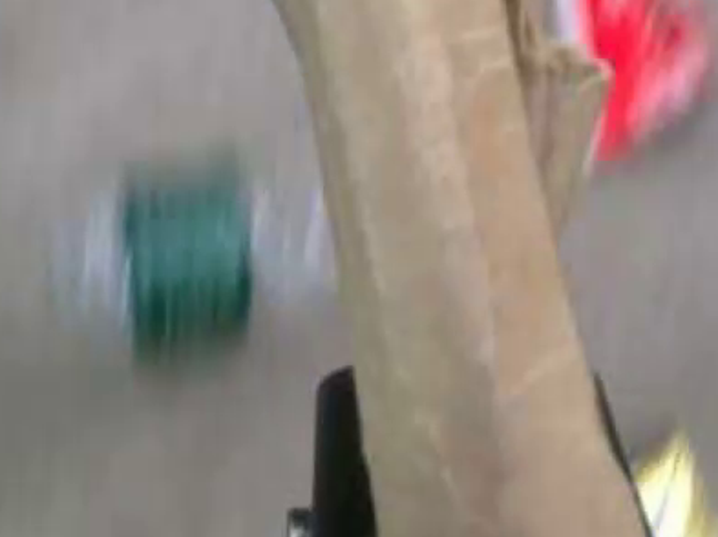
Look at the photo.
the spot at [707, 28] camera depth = 54.7 centimeters
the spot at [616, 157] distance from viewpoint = 49.6 centimeters
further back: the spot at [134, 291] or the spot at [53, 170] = the spot at [53, 170]
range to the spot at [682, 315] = 45.5 centimeters
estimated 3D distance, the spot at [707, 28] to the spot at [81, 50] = 37.1 centimeters
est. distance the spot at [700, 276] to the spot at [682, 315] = 2.3 centimeters
